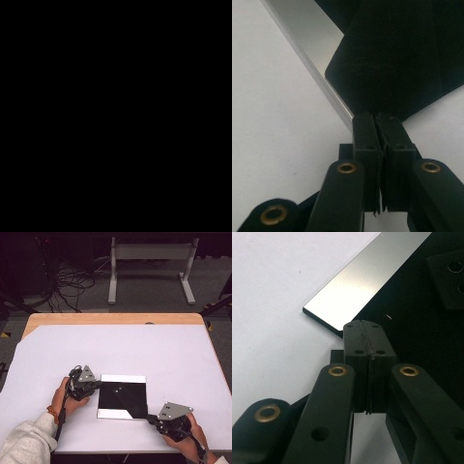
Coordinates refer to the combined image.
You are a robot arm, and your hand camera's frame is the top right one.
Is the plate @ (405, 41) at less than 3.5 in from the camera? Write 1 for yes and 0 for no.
0

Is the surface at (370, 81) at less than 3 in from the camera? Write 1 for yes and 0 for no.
0

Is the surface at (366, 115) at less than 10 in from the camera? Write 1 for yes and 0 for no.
1

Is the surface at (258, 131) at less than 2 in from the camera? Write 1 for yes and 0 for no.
0

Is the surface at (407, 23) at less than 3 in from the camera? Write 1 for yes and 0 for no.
0

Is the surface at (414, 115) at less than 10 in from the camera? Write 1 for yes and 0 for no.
1

